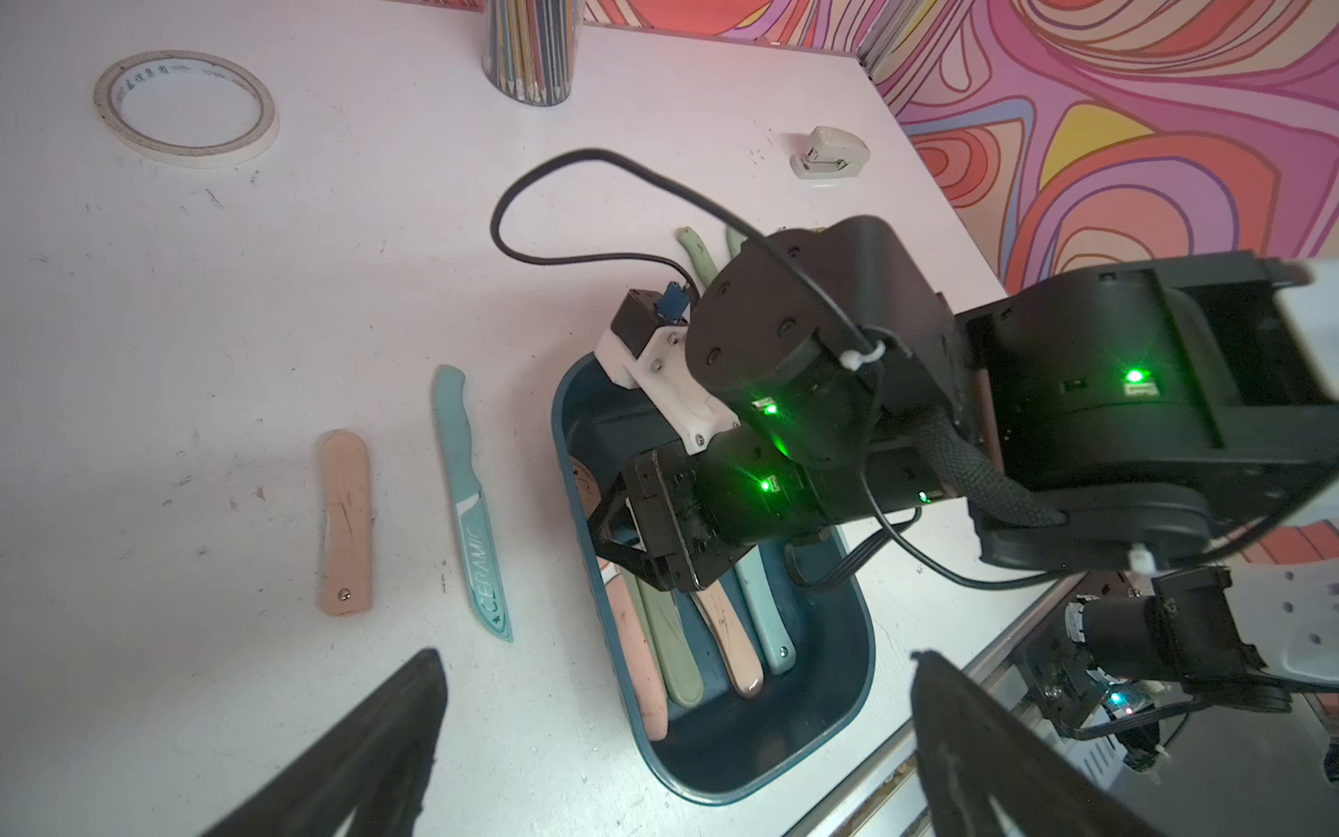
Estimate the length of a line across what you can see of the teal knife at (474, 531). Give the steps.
Real size ≈ 16.4 cm
Opposite edges: (444, 365), (494, 634)
Apparent size = √((494 - 444)² + (634 - 365)²) = 274 px
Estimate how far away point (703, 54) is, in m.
0.578
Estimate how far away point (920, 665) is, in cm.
9.0
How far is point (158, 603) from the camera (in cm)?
22.9
